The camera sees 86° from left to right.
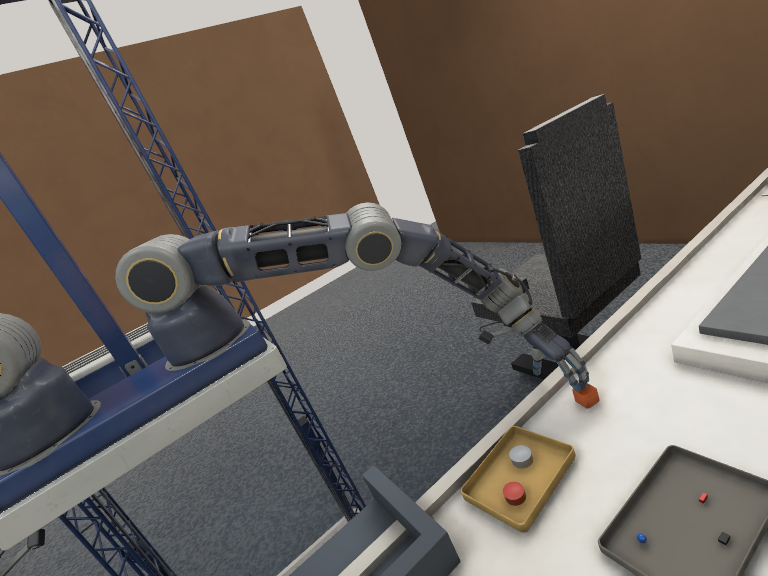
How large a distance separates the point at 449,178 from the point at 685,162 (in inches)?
83.11

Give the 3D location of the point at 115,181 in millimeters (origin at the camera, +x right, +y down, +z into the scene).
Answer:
(-2767, -1098, 4283)

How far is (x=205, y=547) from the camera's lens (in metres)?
1.941

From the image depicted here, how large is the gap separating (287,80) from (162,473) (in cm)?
446.6

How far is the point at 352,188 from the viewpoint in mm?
5704

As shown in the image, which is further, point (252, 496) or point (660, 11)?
point (660, 11)

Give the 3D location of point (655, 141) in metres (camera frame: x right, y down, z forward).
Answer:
(1.703, -0.919, 2.607)

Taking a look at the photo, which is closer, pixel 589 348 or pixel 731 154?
pixel 589 348

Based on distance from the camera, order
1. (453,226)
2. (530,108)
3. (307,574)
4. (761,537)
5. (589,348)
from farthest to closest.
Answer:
(453,226)
(530,108)
(589,348)
(307,574)
(761,537)

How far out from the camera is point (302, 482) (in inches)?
82.26

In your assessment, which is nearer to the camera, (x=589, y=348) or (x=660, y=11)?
(x=589, y=348)

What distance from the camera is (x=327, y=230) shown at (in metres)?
0.721

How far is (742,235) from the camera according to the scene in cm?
117.7

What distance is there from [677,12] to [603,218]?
1594 mm

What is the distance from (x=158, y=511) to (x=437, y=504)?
7.372 ft

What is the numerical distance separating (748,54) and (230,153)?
14.967 ft

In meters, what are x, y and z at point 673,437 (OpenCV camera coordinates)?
(0.489, 0.252, 0.701)

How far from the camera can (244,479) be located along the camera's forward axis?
2287 mm

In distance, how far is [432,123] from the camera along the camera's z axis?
406.0 cm

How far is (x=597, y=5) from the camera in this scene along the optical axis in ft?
8.175

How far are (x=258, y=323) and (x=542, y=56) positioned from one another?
284.4 centimetres

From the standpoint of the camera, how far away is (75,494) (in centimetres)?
59.9

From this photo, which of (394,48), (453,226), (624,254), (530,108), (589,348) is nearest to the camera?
(589,348)
